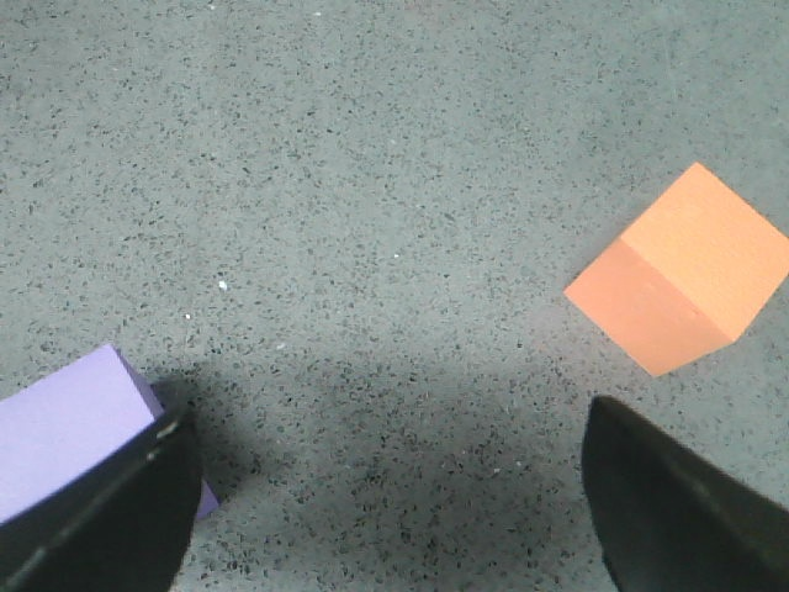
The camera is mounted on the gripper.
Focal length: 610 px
Does aligning the hand with the orange cube at (684, 273) involve moving right?
a) Yes b) No
=> a
Does aligning the hand with the lilac cube at (68, 426) involve moving right?
a) Yes b) No
=> b
how far do the fingers have to go forward to get to the lilac cube at (68, 426)
a) 7 cm b) 4 cm
=> a
